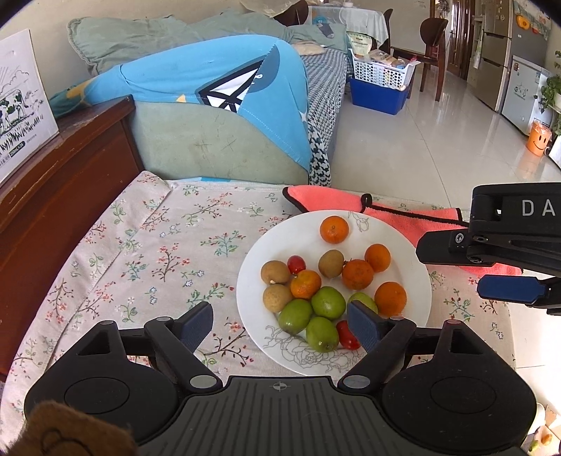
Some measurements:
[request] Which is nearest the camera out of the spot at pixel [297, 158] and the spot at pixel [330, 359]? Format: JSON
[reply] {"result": "spot at pixel [330, 359]"}
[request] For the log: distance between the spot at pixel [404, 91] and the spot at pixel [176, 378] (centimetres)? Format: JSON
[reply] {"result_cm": 182.9}
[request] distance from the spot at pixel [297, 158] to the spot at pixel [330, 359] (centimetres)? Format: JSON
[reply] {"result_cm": 29.6}
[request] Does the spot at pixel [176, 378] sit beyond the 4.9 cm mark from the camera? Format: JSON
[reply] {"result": true}
